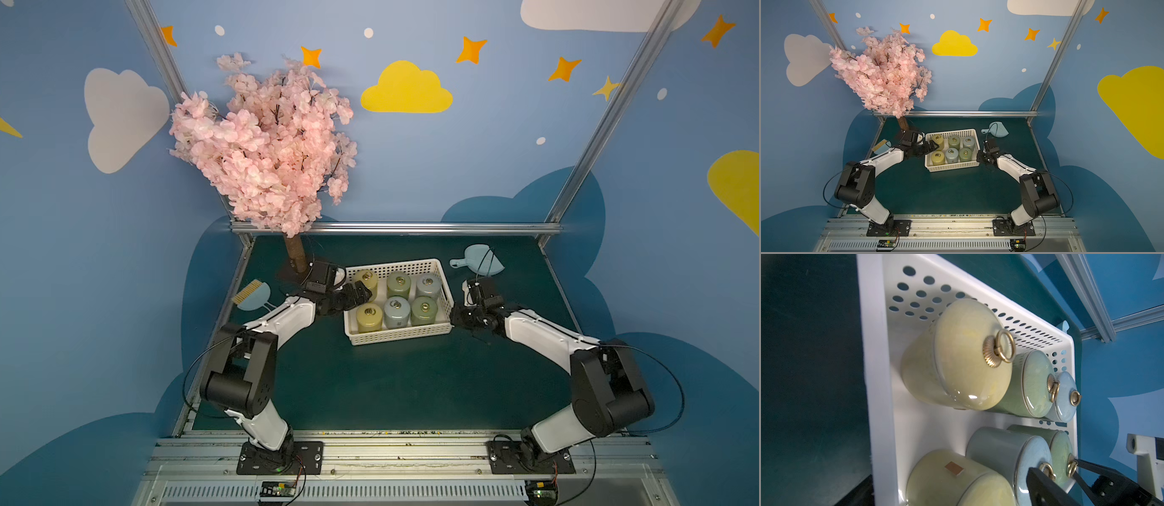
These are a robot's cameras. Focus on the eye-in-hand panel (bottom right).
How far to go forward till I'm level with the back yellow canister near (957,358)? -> 3.5 centimetres
